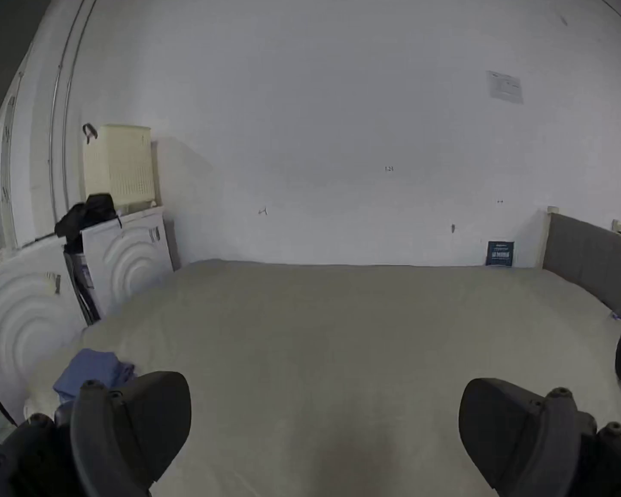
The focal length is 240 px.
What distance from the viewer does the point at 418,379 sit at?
1.399ft

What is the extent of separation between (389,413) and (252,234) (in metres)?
1.092

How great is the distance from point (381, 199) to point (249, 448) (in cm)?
107.3

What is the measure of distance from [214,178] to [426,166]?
1085mm

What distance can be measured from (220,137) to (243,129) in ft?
0.467

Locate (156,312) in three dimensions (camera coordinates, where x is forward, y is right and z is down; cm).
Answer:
(74.9, -56.1, 21.9)

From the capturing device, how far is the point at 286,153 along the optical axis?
3.716 feet

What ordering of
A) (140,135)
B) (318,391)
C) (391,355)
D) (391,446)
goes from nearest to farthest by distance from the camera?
(391,446) < (318,391) < (391,355) < (140,135)

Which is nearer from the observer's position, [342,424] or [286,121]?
[342,424]

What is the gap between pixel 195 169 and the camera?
4.087 feet

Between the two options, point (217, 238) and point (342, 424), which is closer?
point (342, 424)

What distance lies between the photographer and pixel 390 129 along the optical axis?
100.9 centimetres

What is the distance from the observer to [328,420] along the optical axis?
357 mm

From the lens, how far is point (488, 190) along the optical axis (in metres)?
0.980

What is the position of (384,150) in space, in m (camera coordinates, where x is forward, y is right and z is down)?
(1.043, 0.335, -0.458)

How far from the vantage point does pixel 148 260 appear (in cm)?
111.0

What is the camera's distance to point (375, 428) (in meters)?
0.330

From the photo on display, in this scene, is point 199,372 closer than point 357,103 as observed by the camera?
Yes

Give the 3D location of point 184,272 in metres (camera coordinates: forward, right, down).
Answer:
(1.135, -0.641, 0.116)

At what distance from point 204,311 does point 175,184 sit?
92.0cm

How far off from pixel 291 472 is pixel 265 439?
0.078m

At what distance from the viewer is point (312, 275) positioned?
105.8 centimetres

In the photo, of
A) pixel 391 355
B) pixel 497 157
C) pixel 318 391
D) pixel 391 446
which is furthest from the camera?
pixel 497 157
